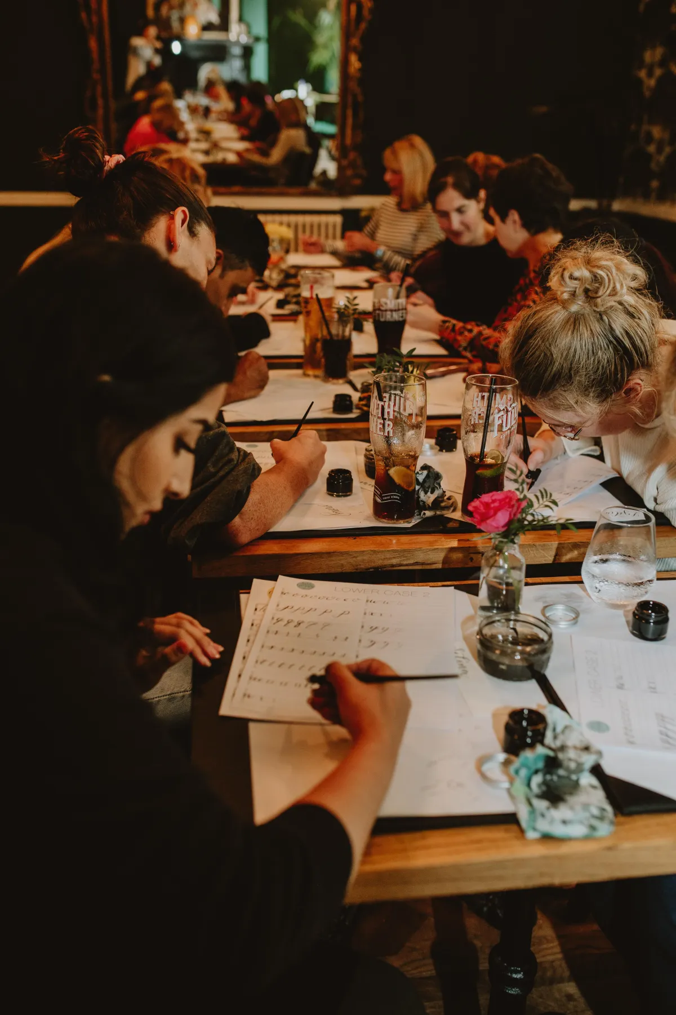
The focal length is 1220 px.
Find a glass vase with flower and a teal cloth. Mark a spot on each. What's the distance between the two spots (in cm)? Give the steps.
Glass vase with flower: pixel (507, 539), depth ≈ 132.7 cm
Teal cloth: pixel (560, 785), depth ≈ 110.3 cm
Difference in the image plane ≈ 21.6 cm
Depth difference = 132.7 - 110.3 = 22.4 cm
Straight-line distance = √(difference in the image plane² + depth difference²) = √(21.6² + 22.4²) = 31.1 cm
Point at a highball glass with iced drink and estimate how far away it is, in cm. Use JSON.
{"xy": [397, 442], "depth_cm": 161.2}
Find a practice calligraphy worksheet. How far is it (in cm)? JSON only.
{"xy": [341, 638], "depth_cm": 132.3}
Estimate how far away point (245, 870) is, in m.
0.949
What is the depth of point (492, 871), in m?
1.068
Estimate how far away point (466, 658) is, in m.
1.312
